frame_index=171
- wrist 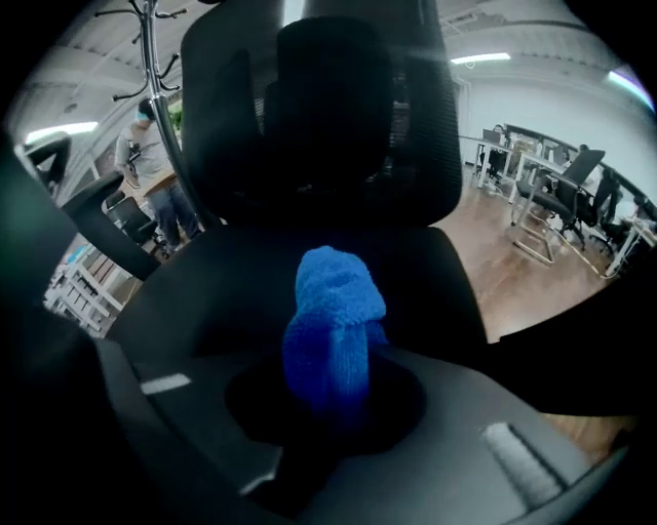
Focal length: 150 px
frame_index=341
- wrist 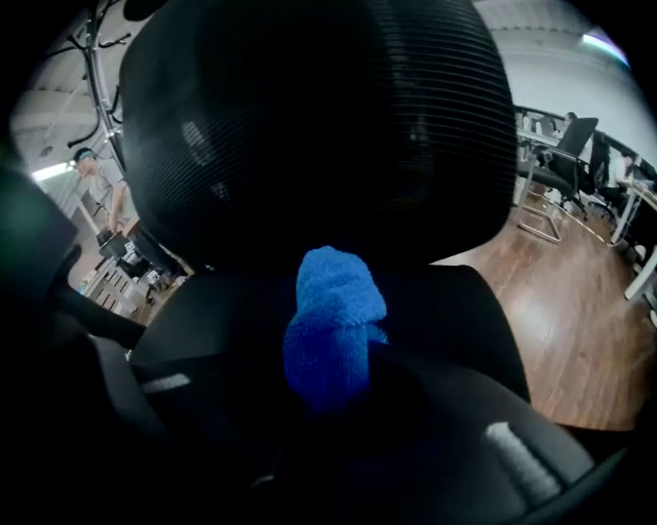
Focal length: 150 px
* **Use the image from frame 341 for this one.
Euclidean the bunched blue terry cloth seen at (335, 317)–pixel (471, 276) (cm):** 15.8
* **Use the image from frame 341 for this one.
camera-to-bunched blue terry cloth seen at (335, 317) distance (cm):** 7.1
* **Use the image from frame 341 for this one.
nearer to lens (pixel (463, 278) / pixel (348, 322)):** pixel (348, 322)
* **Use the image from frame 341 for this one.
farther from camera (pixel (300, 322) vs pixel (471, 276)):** pixel (471, 276)
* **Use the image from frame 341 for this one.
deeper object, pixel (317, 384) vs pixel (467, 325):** pixel (467, 325)
